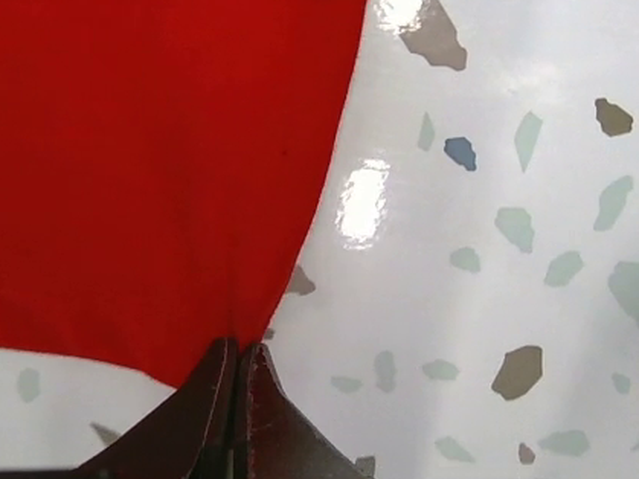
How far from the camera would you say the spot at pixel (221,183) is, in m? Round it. 0.15 m.
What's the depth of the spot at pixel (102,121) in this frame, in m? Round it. 0.14 m.
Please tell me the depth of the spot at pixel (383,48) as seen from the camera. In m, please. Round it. 0.15 m.
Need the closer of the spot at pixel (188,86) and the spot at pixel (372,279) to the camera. The spot at pixel (188,86).
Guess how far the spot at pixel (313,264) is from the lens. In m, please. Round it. 0.17 m.
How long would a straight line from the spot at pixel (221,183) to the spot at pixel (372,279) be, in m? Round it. 0.05 m.
